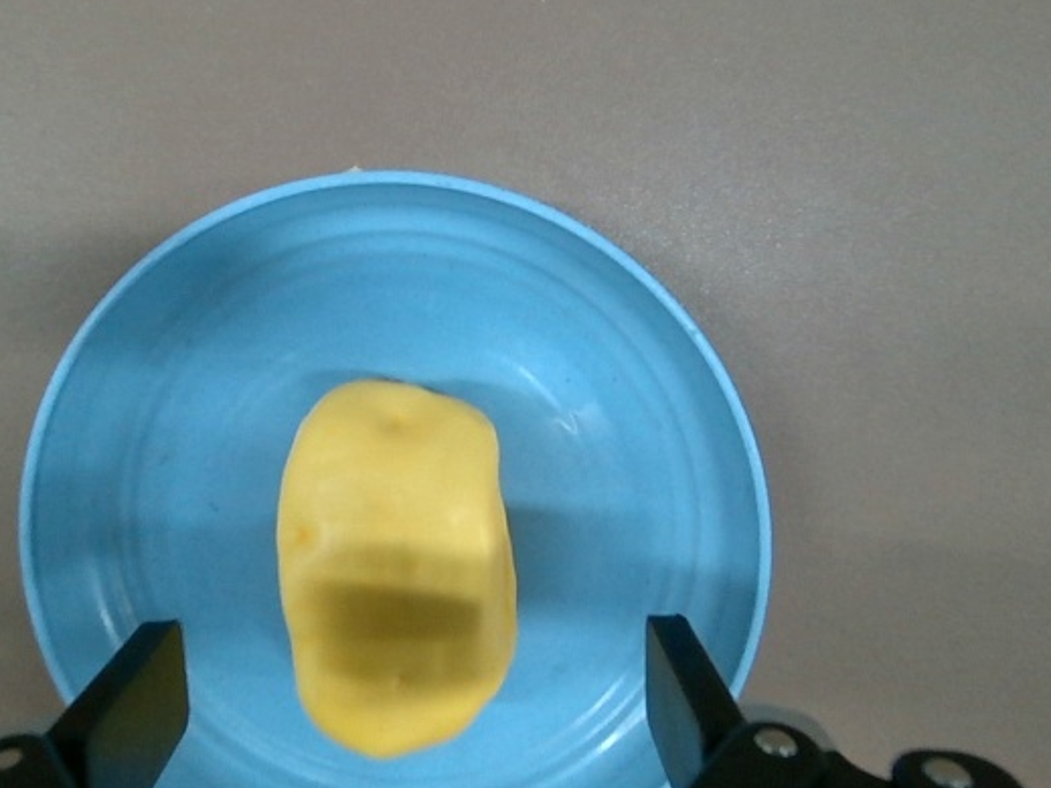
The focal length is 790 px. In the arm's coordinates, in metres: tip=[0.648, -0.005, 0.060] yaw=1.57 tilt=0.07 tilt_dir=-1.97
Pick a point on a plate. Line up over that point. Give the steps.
Plate: at (448, 284)
Where the gripper would land: (423, 612)
Offset right in the image ≈ 0.003 m
Offset up in the image ≈ 0.074 m
Image right, in the arm's axes = (cos(yaw), sin(yaw)) = (cos(1.57), sin(1.57)) = (0.001, 1.000)
Image up, in the arm's axes = (-sin(yaw), cos(yaw)) = (-1.000, 0.001)
Move = offset right × image right + offset up × image up = 0.003 × (0.001, 1.000) + 0.074 × (-1.000, 0.001) = (-0.074, 0.003) m
New position = tip + move = (0.648, -0.005) + (-0.074, 0.003) = (0.574, -0.002) m
Length of the move = √((-0.074)² + 0.003²) = 0.074 m
Lined up before moving (within 0.02 m)? 0.074 ≥ 0.02, so no
